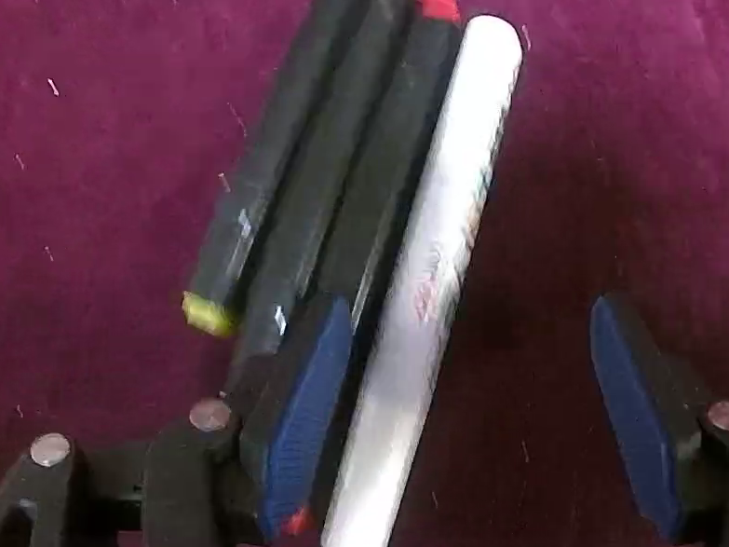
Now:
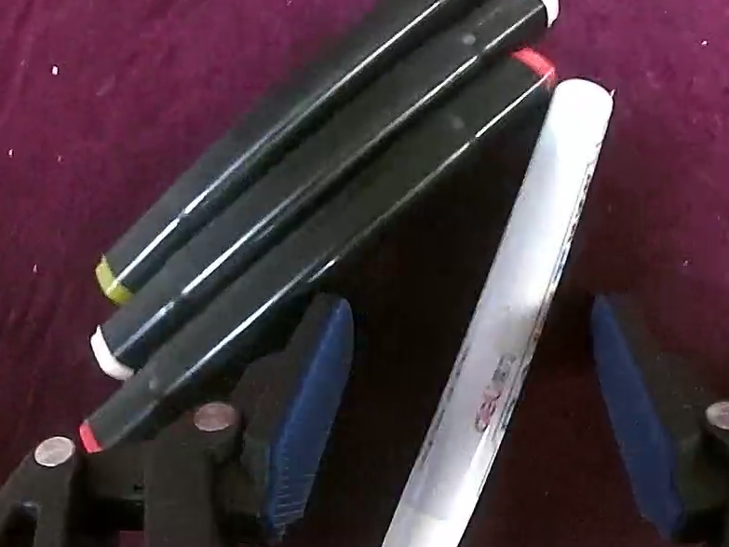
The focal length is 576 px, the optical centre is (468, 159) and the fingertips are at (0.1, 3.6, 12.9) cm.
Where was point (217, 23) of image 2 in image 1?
[193, 35]
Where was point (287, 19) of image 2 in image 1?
[252, 23]
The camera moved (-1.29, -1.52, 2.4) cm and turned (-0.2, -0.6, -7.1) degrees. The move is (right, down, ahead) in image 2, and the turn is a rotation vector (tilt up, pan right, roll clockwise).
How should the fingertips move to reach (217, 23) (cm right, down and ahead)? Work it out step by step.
In image 1: (193, 35)
Lens distortion: too large to triangulate
Depth by eye ≈ 16.2 cm
Right of the camera ≈ -7.7 cm
Down from the camera ≈ -4.2 cm
Offset = (right, down, depth) − fingertips = (-7.7, -4.2, 16.2) − (0.1, 3.6, 12.9) = (-7.8, -7.8, 3.3) cm
Between the fingers? no
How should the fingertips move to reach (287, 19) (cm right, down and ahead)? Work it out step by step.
In image 1: (252, 23)
Lens distortion: too large to triangulate
Depth by eye ≈ 16.1 cm
Right of the camera ≈ -5.4 cm
Down from the camera ≈ -4.2 cm
Offset = (right, down, depth) − fingertips = (-5.4, -4.2, 16.1) − (0.1, 3.6, 12.9) = (-5.5, -7.8, 3.2) cm
Between the fingers? no
